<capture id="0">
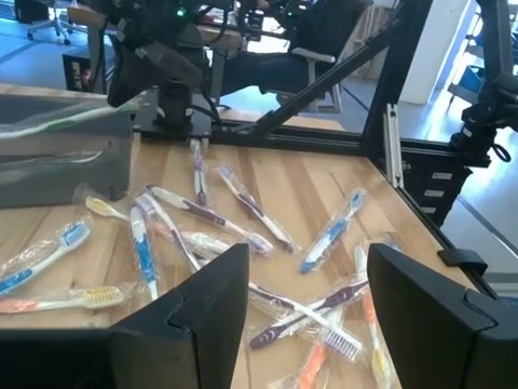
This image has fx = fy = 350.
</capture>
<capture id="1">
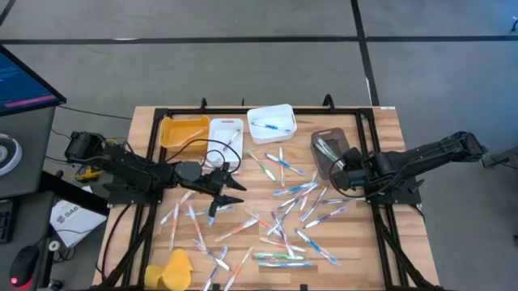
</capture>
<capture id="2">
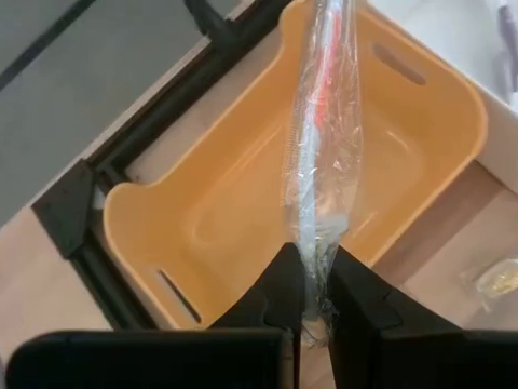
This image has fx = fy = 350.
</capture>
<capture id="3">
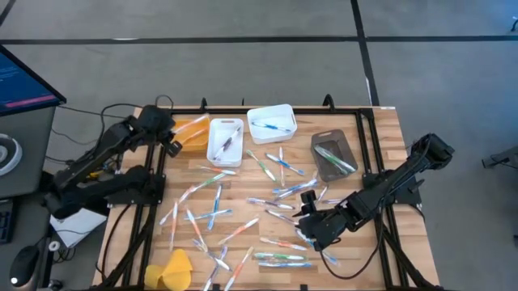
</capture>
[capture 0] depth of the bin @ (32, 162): 38.5 cm
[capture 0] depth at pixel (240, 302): 8.9 cm
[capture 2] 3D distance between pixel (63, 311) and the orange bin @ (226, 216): 16.5 cm
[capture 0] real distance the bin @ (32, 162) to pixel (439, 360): 42.7 cm
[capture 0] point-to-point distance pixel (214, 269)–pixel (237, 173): 45.5 cm
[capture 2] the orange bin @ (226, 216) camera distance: 28.4 cm
